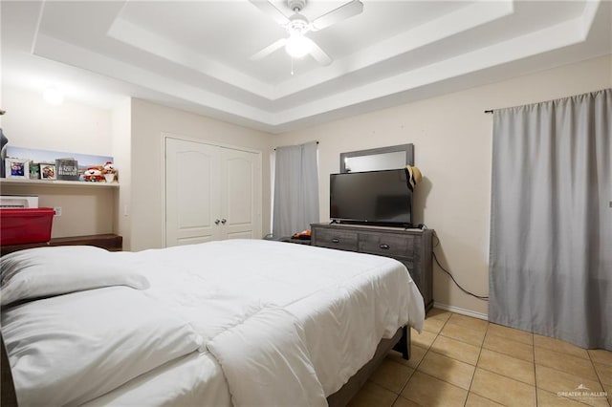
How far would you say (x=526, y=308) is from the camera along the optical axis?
2549 mm

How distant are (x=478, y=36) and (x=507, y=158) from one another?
117cm

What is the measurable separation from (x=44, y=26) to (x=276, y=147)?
310 centimetres

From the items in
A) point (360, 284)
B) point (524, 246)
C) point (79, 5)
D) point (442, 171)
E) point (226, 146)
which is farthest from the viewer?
point (226, 146)

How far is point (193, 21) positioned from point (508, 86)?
3113mm

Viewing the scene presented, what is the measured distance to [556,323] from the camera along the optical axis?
7.89 feet

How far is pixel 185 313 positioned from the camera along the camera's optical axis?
108 centimetres

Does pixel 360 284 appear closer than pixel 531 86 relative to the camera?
Yes

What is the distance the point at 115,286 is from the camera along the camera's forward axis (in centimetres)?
113

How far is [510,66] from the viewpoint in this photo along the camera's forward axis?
2.47m

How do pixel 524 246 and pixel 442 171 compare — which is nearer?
pixel 524 246

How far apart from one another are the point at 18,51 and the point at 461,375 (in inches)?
168

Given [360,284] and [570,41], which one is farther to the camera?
[570,41]

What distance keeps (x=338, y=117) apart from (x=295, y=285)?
3048mm

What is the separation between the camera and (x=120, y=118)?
3.28 meters

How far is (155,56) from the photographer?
2613 millimetres

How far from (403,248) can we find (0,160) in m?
4.10

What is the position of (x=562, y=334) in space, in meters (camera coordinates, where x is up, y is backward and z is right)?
(-1.17, -2.36, 2.28)

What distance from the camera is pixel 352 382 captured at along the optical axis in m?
1.43

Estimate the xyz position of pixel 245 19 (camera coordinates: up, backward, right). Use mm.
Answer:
(1645, -2375, -543)

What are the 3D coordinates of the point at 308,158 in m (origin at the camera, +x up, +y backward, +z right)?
(0.73, -4.29, 0.04)

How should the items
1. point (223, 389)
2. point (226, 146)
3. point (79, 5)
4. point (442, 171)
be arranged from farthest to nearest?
point (226, 146)
point (442, 171)
point (79, 5)
point (223, 389)

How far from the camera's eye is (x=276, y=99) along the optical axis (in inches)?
146
